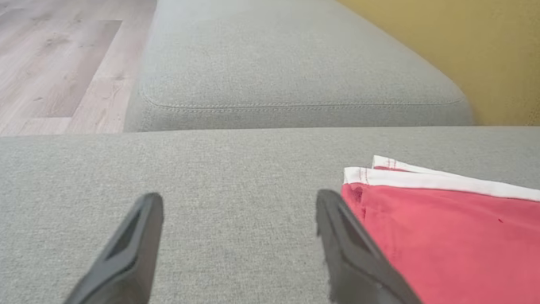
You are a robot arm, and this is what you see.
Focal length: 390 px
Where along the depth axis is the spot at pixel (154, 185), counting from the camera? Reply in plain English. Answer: It's roughly 12.4 inches from the lens.
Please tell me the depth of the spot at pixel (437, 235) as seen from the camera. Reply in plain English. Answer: 10.0 inches from the camera.
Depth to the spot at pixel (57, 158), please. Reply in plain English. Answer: Its depth is about 13.8 inches.
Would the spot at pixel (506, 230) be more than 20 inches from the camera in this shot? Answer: no
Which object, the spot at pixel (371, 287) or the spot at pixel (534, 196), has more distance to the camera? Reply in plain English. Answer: It's the spot at pixel (534, 196).
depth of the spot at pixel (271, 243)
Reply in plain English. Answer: Close to 10.4 inches.
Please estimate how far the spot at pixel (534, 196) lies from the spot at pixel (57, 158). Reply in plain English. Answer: 15.8 inches or so.
